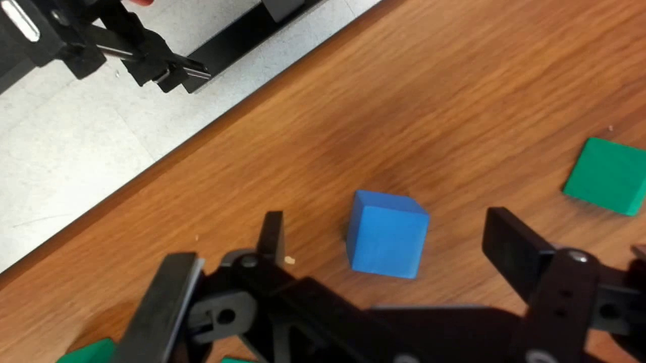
Give a pixel on the blue block, and its distance along the optical axis in cm.
(388, 241), 16cm
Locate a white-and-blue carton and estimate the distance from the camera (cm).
can't see any white-and-blue carton
Determine whether point (79, 116) is located at a distance greater than 200cm from the camera. Return a boolean.
false
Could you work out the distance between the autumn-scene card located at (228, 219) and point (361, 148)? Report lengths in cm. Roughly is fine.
no autumn-scene card in view
What's the camera depth reading for point (227, 69)? Report lengths in cm. Roughly is fine.
91
